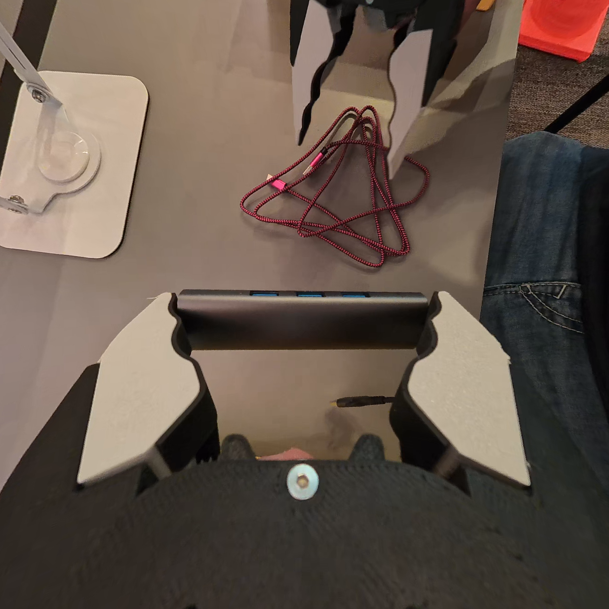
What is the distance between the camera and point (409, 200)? 28.0 centimetres
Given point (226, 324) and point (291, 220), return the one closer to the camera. point (226, 324)
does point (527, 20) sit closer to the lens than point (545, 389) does no
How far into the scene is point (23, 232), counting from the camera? 30.4 centimetres
